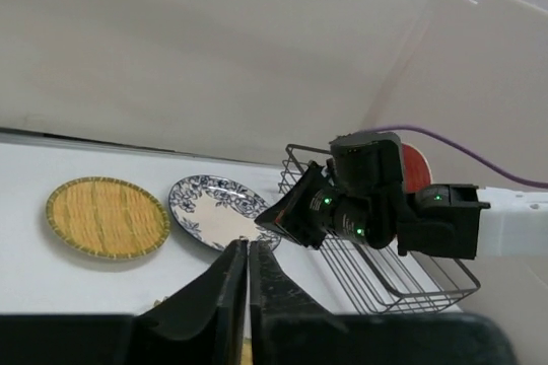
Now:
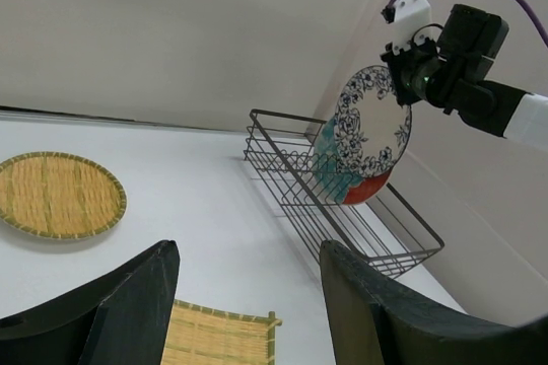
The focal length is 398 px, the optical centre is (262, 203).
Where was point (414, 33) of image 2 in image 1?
moved
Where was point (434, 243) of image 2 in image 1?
[470, 284]
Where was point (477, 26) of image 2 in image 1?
moved
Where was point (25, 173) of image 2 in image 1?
[78, 197]
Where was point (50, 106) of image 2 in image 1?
[100, 136]
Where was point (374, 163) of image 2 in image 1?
hidden
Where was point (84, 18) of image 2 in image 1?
[138, 57]
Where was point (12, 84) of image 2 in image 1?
[69, 115]
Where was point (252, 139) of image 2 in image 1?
[287, 172]
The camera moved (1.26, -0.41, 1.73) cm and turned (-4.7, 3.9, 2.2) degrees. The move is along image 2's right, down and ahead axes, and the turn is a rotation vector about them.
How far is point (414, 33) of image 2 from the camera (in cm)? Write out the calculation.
Match in image 1: it moved, so can't triangulate
Depth ≈ 55.6 cm
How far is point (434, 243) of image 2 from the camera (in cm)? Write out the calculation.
Match in image 1: (470, 284)
Lens distortion: small
With the camera's turn undone = (470, 284) rotated by (4.7, -3.9, -2.2) degrees = (437, 241)
Shift in x = 437 - 434 = 3 px, too small to triangulate
Depth ≈ 88.6 cm
